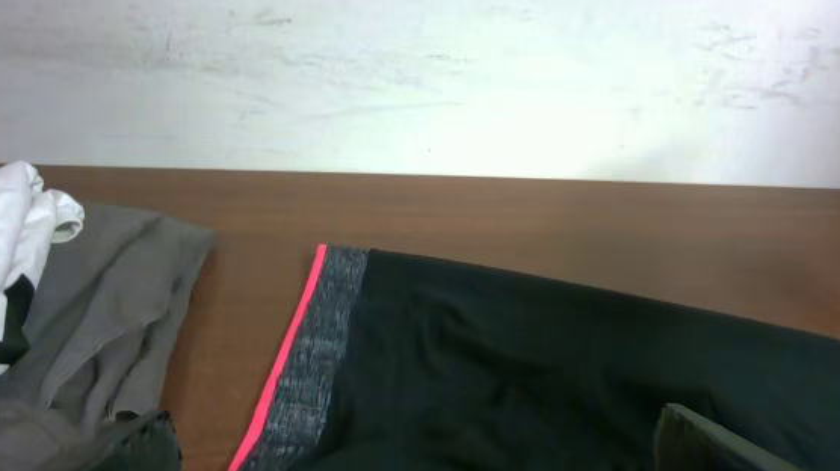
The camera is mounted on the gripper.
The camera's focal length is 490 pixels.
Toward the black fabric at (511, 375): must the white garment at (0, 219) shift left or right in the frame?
right
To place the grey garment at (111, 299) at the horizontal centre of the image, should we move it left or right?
right
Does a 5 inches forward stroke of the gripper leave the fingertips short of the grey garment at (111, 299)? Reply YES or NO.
YES
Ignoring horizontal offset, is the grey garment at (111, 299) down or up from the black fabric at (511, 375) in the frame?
up
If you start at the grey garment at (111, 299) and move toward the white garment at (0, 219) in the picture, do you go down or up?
up
